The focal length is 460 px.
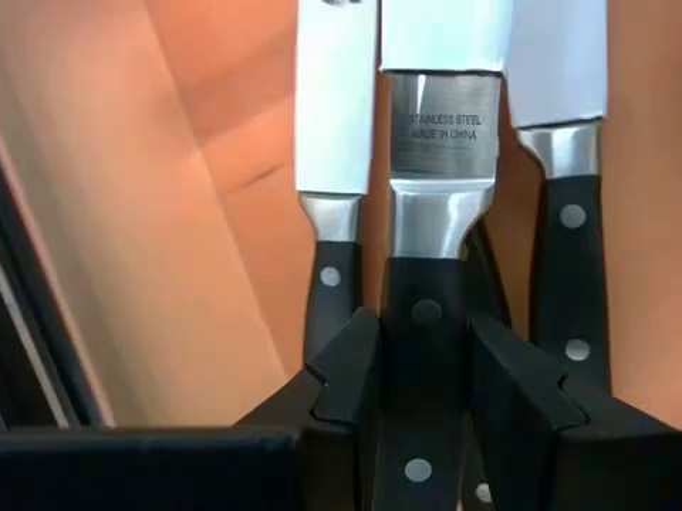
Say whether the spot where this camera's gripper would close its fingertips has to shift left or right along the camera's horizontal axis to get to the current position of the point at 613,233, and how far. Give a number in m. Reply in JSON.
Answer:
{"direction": "right", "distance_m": 0.059}

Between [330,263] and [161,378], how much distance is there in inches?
3.64

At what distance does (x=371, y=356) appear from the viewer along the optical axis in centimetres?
8.1

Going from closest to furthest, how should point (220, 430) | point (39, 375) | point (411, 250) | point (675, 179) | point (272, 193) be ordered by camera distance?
point (220, 430)
point (411, 250)
point (675, 179)
point (272, 193)
point (39, 375)

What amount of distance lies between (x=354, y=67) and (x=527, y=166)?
59 millimetres

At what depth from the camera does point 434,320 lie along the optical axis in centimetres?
8.8

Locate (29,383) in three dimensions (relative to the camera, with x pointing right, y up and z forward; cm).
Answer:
(-13.8, -5.7, 21.4)

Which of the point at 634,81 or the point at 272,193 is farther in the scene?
the point at 272,193

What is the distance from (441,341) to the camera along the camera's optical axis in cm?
8.8

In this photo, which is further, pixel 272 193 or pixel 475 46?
pixel 272 193

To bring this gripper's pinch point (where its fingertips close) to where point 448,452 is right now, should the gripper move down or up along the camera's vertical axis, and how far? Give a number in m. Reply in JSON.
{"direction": "down", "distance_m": 0.018}

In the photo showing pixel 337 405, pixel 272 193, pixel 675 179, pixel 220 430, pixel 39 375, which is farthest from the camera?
pixel 39 375

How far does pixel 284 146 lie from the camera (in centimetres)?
16.1

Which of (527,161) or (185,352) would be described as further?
(185,352)

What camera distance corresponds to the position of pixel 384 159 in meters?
0.141

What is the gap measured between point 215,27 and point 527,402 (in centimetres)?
15.8

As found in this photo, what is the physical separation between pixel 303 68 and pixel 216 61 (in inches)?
1.56

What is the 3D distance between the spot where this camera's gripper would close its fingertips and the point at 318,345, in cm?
4.4

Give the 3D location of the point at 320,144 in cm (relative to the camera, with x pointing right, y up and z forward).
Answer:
(-0.6, 3.5, 14.4)

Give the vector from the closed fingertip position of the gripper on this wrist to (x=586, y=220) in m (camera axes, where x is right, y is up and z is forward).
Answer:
(0.045, 0.029, 0.008)

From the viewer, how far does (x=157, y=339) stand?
18.5cm

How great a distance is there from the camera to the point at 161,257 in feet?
0.587

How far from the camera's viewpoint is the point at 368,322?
0.097 m

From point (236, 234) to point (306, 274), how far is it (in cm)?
3.1

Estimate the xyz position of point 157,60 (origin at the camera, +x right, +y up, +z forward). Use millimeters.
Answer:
(-66, 70, 171)

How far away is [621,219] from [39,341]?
23.2 cm

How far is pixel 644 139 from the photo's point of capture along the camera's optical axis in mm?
120
